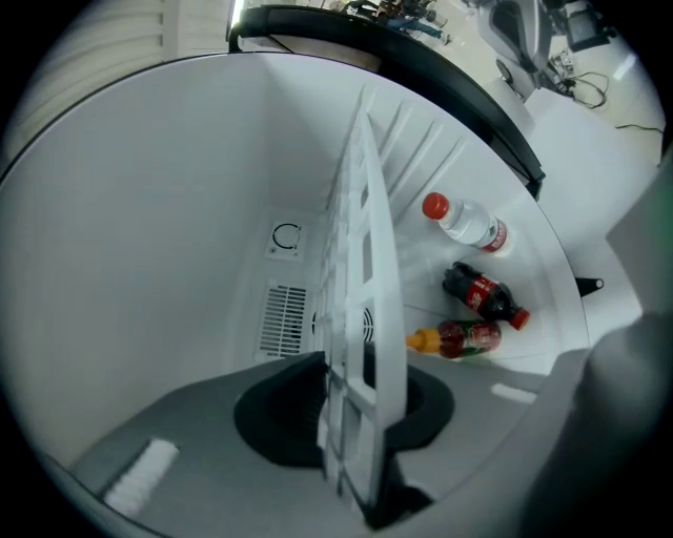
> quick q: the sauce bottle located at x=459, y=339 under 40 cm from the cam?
Yes.
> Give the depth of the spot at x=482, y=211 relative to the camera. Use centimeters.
Somewhere near 17 cm.
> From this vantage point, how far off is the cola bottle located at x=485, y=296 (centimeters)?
It's about 19 cm away.
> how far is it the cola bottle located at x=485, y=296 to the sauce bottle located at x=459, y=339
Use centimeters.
Estimated: 8 cm.
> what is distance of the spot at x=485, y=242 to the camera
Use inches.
Maybe 7 in.
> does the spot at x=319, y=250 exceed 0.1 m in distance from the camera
Yes.
